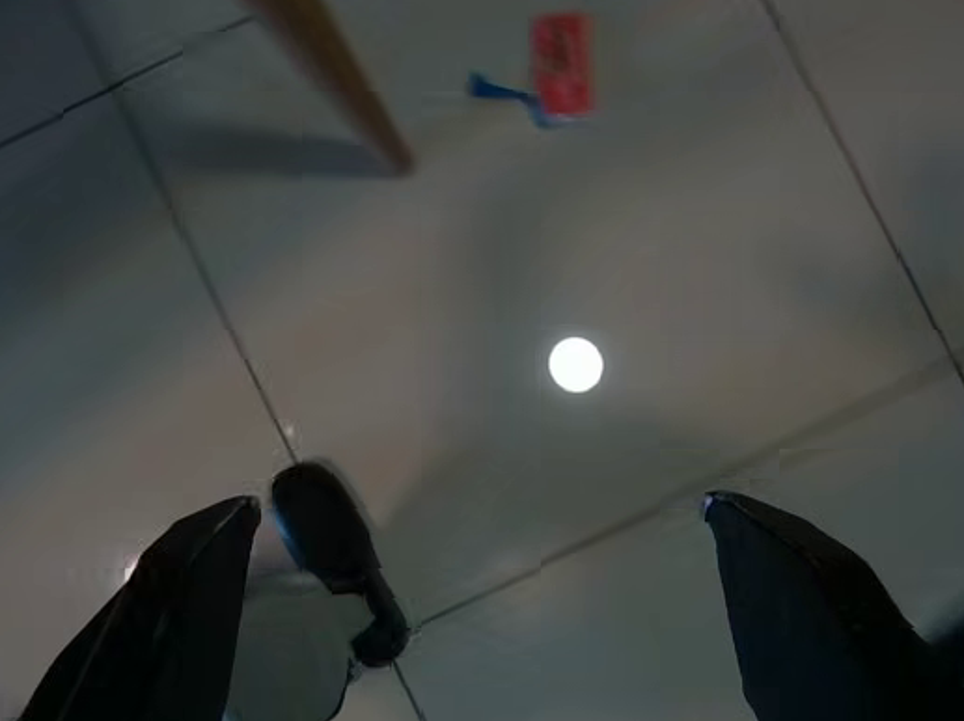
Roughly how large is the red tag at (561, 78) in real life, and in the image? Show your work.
True size ≈ 9.6 cm
Edge pixels: (558, 13), (564, 117)
Size in the image = √((564 - 558)² + (117 - 13)²) = 104 px
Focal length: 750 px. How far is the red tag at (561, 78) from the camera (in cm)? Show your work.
Depth = focal length · true size / size in the image = 750 · 9.6 / 104 = 69.2 cm
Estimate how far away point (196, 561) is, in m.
0.090
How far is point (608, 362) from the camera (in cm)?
69.2
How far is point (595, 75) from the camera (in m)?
0.693
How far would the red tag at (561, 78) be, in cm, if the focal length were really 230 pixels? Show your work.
Depth = focal length · true size / size in the image = 230 · 9.6 / 104 = 21.2 cm
